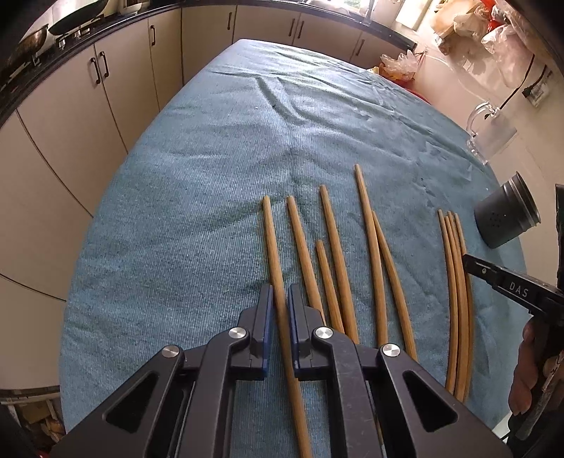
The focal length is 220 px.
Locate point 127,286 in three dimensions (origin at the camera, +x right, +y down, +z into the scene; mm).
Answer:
(-96, 33, 108)

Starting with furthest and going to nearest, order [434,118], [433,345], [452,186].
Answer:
[434,118] → [452,186] → [433,345]

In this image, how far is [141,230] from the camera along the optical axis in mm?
124

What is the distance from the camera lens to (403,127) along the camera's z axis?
0.264 meters

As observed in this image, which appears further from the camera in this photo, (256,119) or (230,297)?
(256,119)

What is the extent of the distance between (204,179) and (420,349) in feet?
0.712

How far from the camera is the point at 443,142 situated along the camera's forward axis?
0.958 ft

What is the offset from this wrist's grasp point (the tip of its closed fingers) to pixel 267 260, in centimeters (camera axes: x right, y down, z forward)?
(-0.8, -1.8, 0.6)

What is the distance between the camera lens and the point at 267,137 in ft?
0.605

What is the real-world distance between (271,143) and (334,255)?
11.2cm

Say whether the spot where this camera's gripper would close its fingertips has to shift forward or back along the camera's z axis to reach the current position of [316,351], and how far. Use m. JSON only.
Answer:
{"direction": "back", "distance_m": 0.060}

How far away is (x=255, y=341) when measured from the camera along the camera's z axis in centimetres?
7.3

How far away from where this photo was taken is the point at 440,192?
0.712 feet

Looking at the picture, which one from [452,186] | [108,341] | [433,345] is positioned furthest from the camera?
[452,186]

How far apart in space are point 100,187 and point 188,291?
1.004 m

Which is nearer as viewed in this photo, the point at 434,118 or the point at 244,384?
the point at 244,384

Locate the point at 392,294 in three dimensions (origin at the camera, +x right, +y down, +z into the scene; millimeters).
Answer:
(85, 45, 144)

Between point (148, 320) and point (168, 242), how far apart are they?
51mm

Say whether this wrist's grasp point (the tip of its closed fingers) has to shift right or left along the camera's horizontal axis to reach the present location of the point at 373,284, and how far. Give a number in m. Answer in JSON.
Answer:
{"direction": "right", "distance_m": 0.068}

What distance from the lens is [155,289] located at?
0.113 metres

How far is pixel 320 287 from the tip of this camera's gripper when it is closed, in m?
0.027

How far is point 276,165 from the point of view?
0.172 metres

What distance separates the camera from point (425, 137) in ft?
0.901

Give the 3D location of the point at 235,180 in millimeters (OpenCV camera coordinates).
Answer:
(-33, -41, 157)

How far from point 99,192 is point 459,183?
3.950 ft

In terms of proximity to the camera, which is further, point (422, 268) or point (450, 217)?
point (450, 217)

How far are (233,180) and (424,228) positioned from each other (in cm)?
18.4
